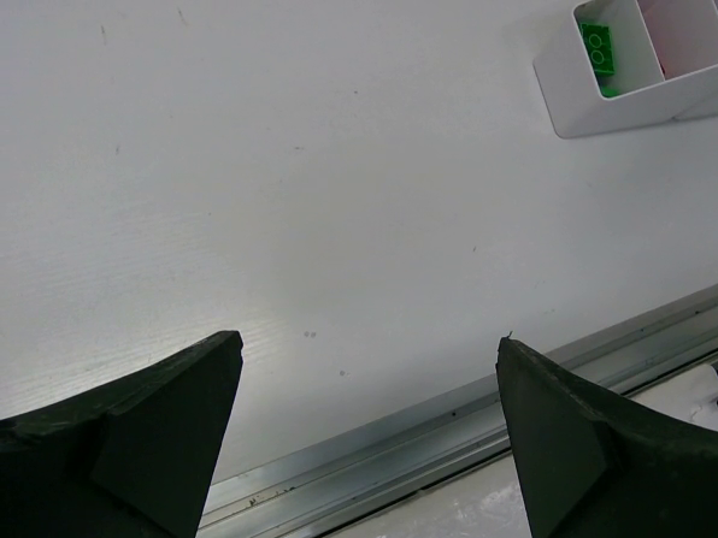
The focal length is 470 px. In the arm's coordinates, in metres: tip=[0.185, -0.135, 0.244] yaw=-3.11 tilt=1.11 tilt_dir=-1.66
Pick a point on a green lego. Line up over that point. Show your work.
Green lego: pixel (596, 49)
Where the gripper would land: (307, 373)
Offset right in the image: about 0.244 m
Offset up in the image: about 0.295 m
Image right, in the arm's axes = (cos(yaw), sin(yaw)) = (cos(-3.11), sin(-3.11)) = (-1.000, -0.032)
Image up, in the arm's axes = (-sin(yaw), cos(yaw)) = (0.032, -1.000)
Move = offset right * image right + offset up * image up = 0.244 * (-1.000, -0.032) + 0.295 * (0.032, -1.000) = (-0.235, -0.303) m
Goal = tip + move = (0.185, -0.135) + (-0.235, -0.303) = (-0.050, -0.438) m
Distance to move = sqrt((-0.235)^2 + (-0.303)^2) = 0.383 m
Lined up to begin with (within 0.02 m)? 0.383 >= 0.02, so no
